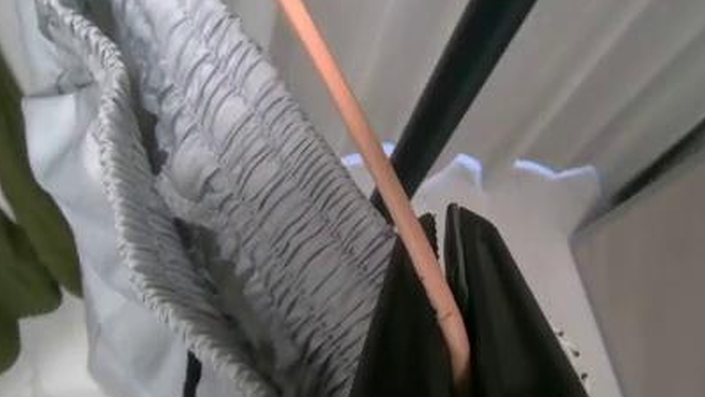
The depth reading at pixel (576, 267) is 1522 millimetres.
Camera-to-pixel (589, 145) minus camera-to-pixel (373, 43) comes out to 402 millimetres.
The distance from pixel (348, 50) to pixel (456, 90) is 905 millimetres.
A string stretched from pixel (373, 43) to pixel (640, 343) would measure 932 millimetres.
